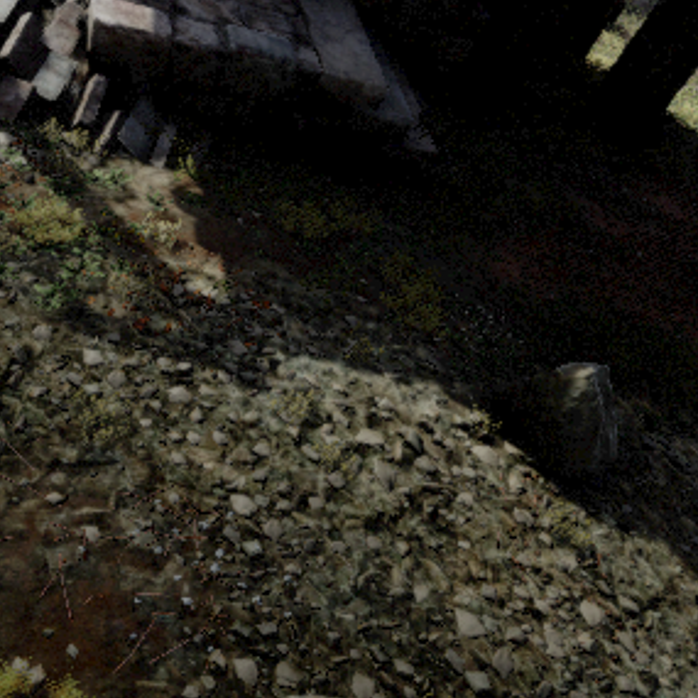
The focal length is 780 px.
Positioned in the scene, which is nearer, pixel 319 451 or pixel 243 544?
pixel 243 544

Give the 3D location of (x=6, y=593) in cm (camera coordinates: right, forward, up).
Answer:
(-205, 426, -146)

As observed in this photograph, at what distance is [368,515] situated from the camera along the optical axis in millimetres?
6101

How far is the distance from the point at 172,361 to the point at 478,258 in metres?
4.87

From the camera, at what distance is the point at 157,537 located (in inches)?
199

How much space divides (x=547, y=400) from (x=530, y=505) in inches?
37.7

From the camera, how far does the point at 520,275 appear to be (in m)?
10.2

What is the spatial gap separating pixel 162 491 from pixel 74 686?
1638 mm

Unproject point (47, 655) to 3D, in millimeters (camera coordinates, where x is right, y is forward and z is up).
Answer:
(-1729, 4077, -1757)

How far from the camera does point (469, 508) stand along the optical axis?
6.66 m

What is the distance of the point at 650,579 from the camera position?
23.1 ft

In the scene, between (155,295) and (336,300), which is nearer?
(155,295)

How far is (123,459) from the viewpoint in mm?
5460

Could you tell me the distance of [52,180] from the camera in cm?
769

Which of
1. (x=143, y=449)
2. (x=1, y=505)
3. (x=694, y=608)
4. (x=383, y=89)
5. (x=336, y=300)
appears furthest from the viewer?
(x=383, y=89)

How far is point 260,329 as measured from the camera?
7.31m

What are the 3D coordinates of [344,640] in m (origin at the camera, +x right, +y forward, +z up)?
(-0.03, 5.08, -1.96)

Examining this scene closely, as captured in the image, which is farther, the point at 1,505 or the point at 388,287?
the point at 388,287

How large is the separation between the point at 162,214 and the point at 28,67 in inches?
91.9

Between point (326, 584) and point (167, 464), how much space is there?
1.45 metres

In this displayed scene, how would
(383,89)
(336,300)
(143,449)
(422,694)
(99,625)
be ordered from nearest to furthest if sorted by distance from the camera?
(99,625), (422,694), (143,449), (336,300), (383,89)

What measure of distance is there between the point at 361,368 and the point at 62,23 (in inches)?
204

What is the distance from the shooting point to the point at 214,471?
5.75 metres
